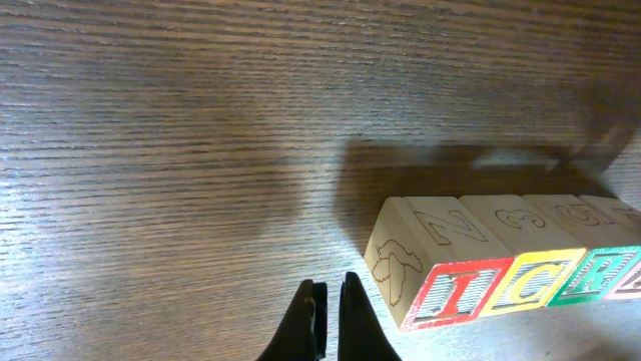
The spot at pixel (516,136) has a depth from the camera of 11.0 centimetres.
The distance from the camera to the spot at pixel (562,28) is 9.2 centimetres.
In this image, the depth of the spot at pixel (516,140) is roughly 11.2 centimetres.
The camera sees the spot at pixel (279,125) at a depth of 8.6 centimetres.
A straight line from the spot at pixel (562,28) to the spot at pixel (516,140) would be 3.6 centimetres long.
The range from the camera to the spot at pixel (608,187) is 14.1 centimetres.
